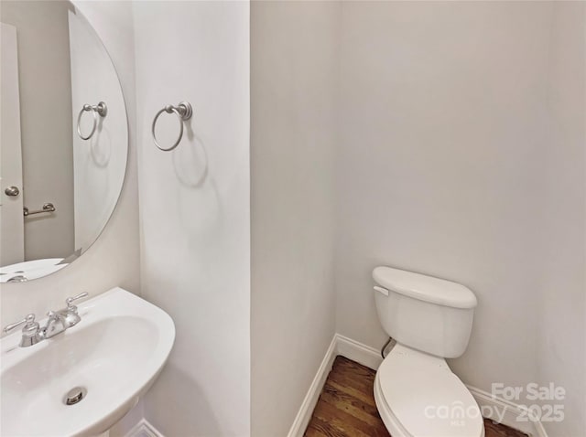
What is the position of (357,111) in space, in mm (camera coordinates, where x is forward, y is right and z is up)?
(1582, 377, 629)

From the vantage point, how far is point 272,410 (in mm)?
1081

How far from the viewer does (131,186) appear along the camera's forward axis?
1.09 meters

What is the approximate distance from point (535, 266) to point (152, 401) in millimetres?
1873

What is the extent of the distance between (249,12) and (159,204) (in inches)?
28.3

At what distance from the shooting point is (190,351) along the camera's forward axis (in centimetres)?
105

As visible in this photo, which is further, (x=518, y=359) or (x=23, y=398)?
(x=518, y=359)

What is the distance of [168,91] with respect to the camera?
958mm

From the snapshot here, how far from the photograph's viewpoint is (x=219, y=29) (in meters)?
0.81

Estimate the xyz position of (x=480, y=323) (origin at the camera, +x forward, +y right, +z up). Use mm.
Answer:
(1434, 992, -556)

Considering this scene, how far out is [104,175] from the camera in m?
1.00

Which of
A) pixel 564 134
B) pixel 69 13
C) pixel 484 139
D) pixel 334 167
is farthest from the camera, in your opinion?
pixel 334 167

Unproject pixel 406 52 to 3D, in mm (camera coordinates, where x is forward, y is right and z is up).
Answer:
(1416, 592, 870)

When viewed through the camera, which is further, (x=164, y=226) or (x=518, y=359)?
(x=518, y=359)

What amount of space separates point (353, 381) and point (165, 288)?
131 cm

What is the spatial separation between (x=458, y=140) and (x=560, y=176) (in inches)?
16.9

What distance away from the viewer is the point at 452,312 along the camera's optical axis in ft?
4.30

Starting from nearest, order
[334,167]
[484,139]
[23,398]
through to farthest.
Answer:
[23,398] → [484,139] → [334,167]

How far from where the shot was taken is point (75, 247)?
3.10 feet

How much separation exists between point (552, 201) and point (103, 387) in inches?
72.5

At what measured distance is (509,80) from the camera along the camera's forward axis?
123cm

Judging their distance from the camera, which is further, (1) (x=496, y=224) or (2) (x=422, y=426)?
(1) (x=496, y=224)

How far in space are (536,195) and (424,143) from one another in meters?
0.54
